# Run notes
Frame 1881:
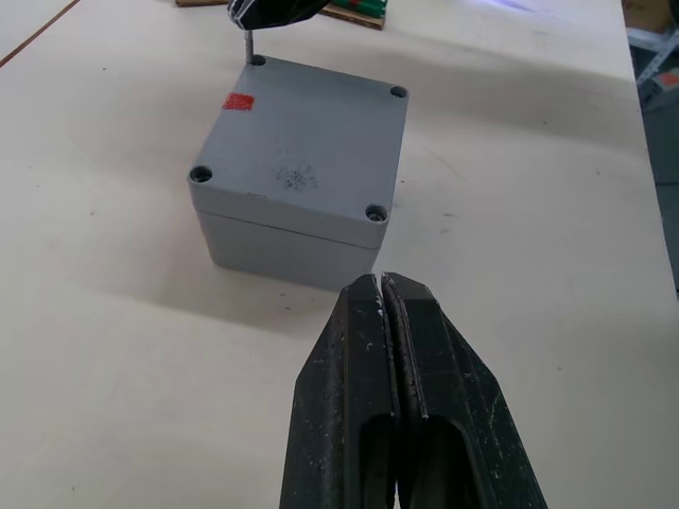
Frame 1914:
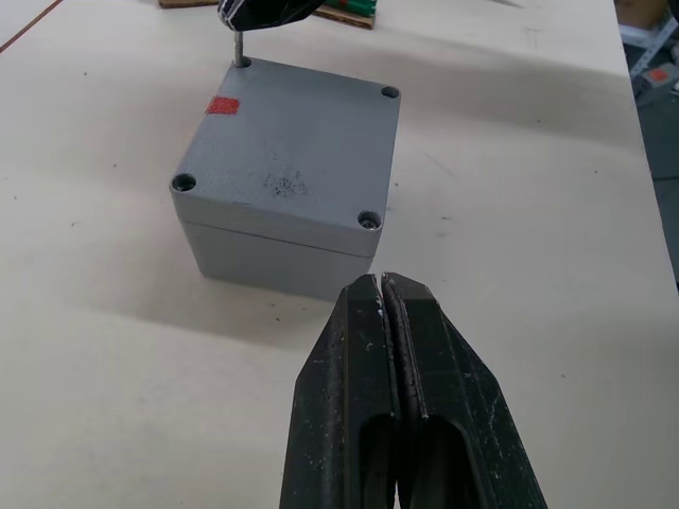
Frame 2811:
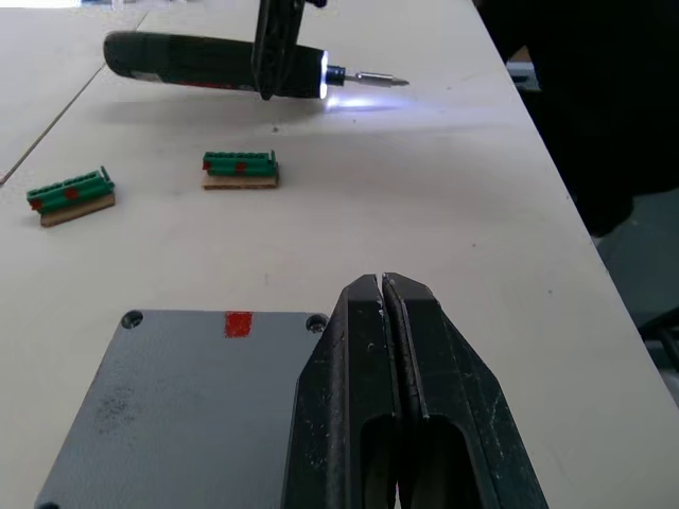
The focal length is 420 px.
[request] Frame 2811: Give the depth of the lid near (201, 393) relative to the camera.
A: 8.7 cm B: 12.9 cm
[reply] B
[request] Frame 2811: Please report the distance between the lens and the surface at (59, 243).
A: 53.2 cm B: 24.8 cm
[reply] B
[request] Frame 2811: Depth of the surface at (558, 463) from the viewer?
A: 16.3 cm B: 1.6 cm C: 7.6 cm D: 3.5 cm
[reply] A
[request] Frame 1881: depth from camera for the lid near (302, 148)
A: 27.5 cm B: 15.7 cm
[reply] B
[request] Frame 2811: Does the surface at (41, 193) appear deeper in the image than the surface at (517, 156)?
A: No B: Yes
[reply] A
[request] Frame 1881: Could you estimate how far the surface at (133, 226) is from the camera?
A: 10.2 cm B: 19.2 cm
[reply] B
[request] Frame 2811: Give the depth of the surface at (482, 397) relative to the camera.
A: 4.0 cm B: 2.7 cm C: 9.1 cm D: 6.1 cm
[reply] D
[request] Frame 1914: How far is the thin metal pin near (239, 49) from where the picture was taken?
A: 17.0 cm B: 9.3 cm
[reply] A
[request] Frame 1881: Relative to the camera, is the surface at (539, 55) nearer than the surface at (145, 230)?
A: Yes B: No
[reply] B
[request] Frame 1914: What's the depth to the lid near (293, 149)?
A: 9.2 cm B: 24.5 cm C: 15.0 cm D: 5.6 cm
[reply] C
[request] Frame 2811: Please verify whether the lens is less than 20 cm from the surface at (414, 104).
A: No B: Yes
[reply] A
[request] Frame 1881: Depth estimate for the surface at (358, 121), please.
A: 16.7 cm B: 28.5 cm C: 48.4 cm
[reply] A
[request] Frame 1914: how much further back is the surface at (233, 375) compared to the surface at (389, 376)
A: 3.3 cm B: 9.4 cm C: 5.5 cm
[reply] B
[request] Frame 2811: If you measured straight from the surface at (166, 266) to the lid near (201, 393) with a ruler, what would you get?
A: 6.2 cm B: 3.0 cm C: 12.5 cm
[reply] C
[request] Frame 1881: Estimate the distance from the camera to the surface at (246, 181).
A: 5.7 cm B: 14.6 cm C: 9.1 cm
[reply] B
